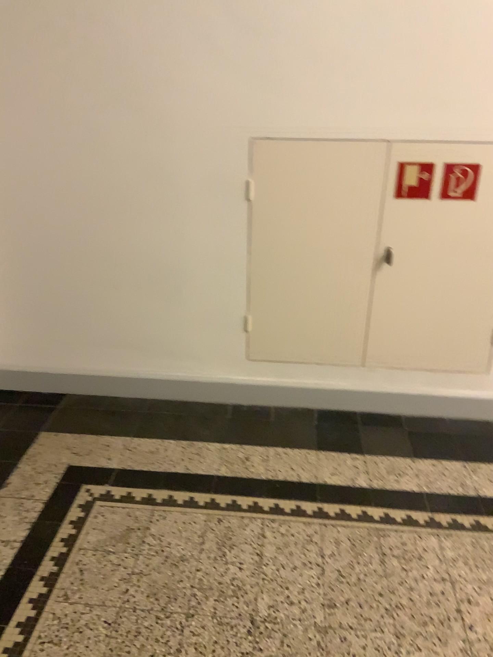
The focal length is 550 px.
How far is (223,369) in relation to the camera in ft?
8.55

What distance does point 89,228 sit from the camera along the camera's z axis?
242 cm

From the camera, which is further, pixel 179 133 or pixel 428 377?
pixel 428 377

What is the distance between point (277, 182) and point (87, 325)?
1.13m

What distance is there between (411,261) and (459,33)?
846 mm

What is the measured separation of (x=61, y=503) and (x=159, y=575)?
506mm

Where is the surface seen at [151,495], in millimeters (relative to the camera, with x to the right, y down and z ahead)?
(-353, 654, 2062)

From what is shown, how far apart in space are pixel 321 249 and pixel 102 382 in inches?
49.2

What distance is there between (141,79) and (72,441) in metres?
1.51

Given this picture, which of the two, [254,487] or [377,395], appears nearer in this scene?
[254,487]

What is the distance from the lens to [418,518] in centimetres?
199

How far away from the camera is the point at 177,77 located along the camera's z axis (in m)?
2.12

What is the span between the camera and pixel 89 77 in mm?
2166

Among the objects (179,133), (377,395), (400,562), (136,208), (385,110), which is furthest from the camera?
(377,395)

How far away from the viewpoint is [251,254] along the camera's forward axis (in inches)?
93.3

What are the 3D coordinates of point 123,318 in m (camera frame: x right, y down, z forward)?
(-0.57, -0.01, 2.58)

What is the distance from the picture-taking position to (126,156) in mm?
2271

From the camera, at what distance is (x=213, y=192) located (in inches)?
90.0

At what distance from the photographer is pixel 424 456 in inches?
91.5

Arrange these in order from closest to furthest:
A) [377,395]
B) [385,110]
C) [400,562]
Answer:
[400,562] < [385,110] < [377,395]

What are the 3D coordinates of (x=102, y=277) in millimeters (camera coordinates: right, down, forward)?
(-652, -202, 2508)

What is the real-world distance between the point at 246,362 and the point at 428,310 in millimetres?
846

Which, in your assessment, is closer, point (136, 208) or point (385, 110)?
point (385, 110)
